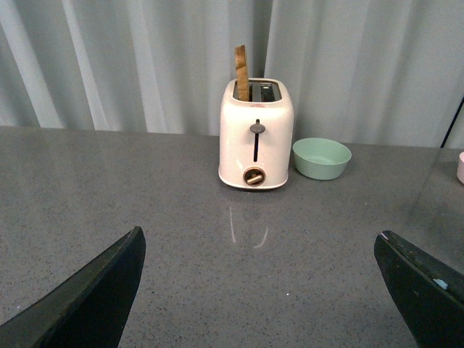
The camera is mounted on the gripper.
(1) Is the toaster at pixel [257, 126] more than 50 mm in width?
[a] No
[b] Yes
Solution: [b] Yes
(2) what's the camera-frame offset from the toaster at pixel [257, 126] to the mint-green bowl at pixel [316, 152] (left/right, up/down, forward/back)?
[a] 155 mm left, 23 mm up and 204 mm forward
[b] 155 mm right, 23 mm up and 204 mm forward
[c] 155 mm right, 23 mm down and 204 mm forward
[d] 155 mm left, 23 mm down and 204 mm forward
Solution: [c] 155 mm right, 23 mm down and 204 mm forward
